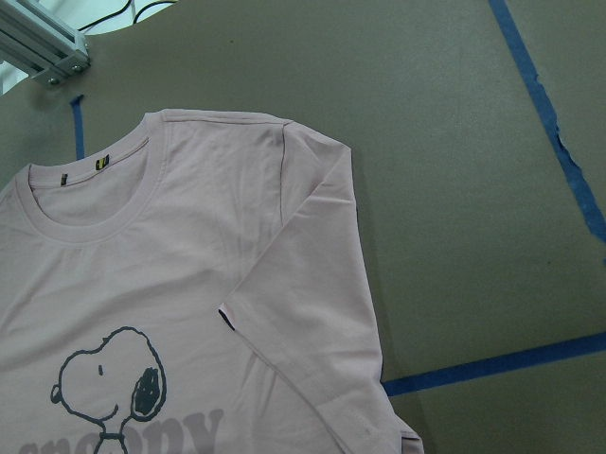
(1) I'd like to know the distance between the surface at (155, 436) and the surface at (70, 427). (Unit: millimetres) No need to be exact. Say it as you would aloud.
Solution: eighty-eight millimetres
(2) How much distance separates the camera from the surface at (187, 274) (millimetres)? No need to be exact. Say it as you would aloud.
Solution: three hundred sixty-four millimetres
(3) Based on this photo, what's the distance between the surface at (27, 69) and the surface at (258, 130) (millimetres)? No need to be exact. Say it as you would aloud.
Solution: two hundred sixty-five millimetres
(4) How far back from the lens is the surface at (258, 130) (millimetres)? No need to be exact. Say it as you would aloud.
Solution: three hundred seventy-four millimetres
